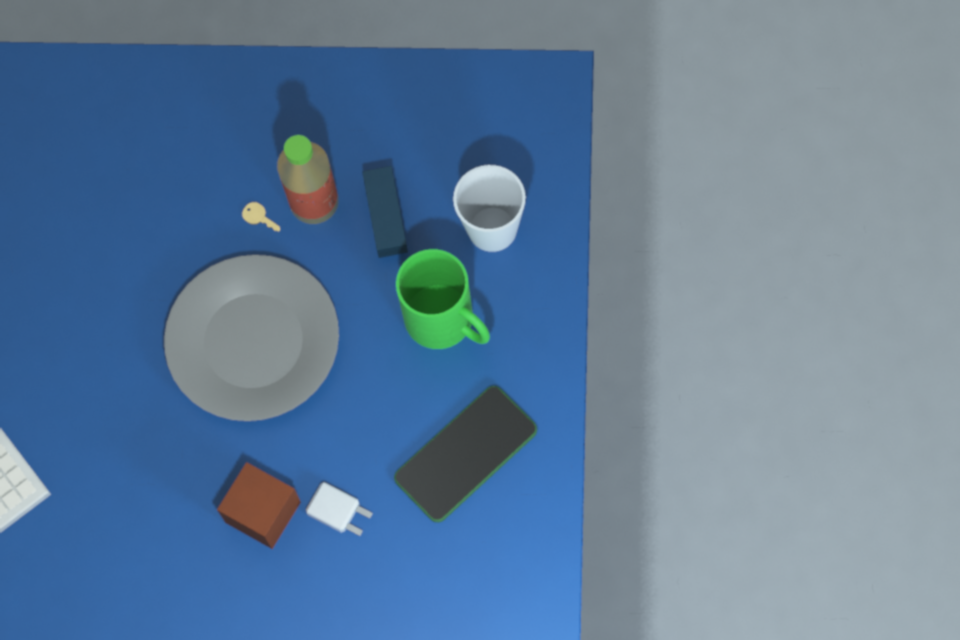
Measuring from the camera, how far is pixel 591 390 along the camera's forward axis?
3.12 meters

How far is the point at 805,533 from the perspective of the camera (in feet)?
9.97

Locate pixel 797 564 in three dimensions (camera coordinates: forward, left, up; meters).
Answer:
(3.024, -0.452, -0.348)

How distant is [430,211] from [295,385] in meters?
0.26

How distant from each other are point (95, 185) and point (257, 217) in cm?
19.7

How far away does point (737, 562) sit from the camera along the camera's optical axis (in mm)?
3029

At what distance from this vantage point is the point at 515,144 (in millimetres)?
2467

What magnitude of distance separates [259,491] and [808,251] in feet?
3.91

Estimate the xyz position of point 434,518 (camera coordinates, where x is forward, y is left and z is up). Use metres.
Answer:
(2.315, 0.050, -0.216)

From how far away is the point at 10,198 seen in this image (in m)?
2.47

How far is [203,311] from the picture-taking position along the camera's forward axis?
7.895 ft

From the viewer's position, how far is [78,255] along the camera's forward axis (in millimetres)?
2445

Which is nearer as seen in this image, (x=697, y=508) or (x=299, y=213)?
(x=299, y=213)

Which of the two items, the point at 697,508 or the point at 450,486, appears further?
the point at 697,508

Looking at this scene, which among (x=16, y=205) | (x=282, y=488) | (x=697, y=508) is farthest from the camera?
(x=697, y=508)

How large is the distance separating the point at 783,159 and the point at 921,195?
0.700ft

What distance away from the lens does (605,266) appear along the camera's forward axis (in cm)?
318.6

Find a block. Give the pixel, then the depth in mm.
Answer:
(385, 212), 2417 mm
